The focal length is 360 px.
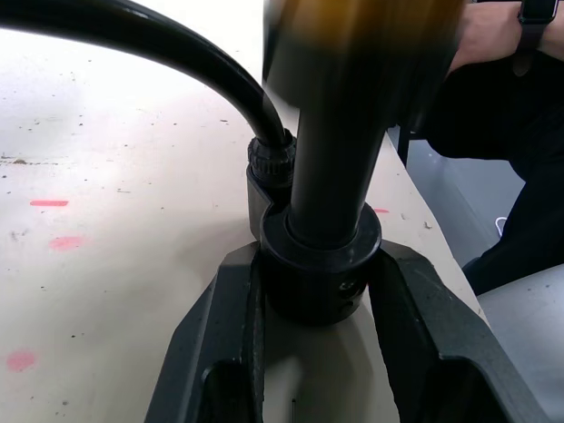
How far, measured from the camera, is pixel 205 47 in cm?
6.3

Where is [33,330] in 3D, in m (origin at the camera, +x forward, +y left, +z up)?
(0.084, 0.059, -0.028)

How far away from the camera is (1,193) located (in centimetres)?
11.3

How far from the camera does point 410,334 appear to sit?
0.212 ft

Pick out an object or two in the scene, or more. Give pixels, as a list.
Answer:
- seated person (546, 186)

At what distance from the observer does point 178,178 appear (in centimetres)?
12.6

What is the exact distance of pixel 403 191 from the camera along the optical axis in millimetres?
134

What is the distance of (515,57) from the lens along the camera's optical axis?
1.370 feet

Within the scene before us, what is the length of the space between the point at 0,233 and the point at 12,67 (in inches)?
4.18

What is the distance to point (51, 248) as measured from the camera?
101 mm

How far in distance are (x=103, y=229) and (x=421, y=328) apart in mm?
91

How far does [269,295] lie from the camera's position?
9.2cm

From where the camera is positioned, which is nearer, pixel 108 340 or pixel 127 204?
pixel 108 340

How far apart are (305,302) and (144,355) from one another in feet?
0.129

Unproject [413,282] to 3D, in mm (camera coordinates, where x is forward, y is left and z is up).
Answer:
(69, -25, -14)

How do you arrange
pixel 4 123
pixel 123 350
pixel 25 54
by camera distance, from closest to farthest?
pixel 123 350 < pixel 4 123 < pixel 25 54

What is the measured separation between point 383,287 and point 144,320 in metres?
0.058

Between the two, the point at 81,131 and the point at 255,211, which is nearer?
the point at 255,211
